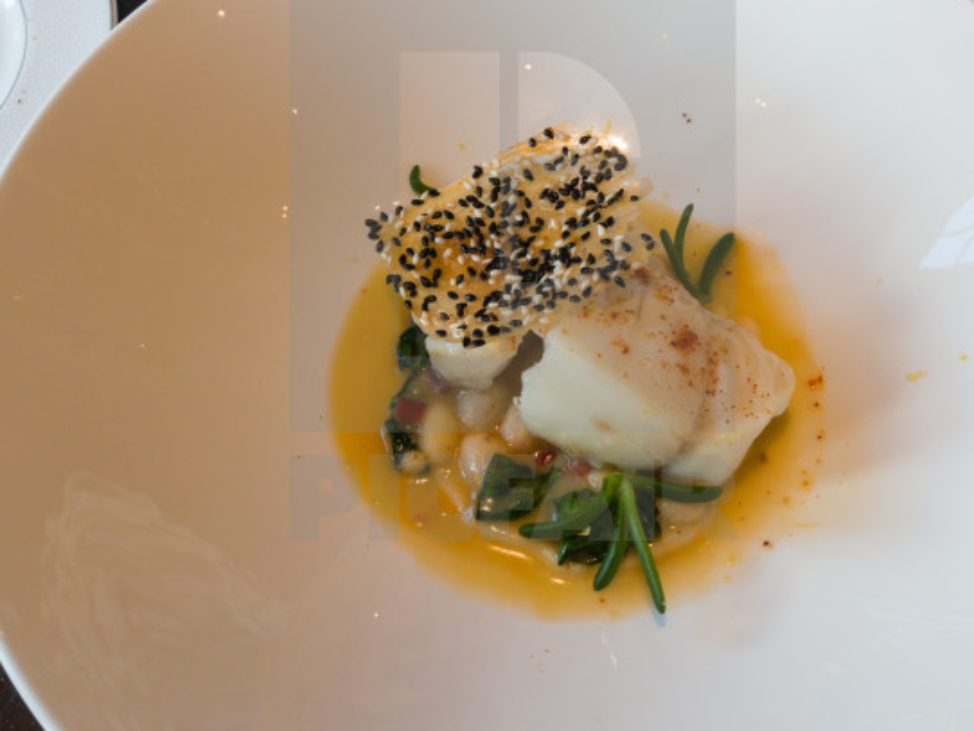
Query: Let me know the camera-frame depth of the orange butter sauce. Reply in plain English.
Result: 13.4 inches or so.
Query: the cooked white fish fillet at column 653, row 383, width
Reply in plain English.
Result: 2.5 inches or so.
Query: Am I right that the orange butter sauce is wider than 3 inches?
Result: yes
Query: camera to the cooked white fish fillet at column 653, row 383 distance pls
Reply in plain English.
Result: Around 13.4 inches.
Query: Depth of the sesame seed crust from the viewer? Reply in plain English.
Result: The depth is 13.8 inches.
